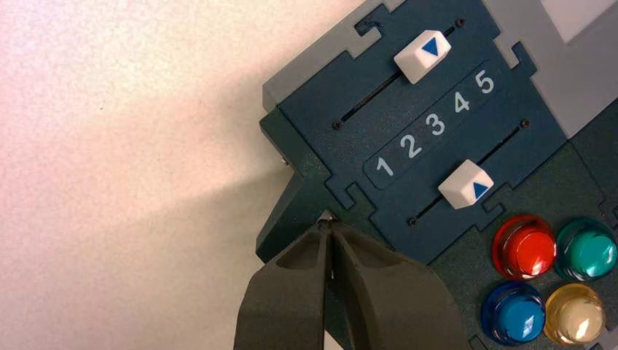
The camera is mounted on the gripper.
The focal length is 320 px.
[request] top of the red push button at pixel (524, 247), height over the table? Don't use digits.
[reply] One hundred millimetres.
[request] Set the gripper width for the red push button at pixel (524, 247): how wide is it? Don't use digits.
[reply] Twenty-eight millimetres.
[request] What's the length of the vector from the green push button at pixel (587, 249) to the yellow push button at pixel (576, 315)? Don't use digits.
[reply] Thirty-three millimetres.
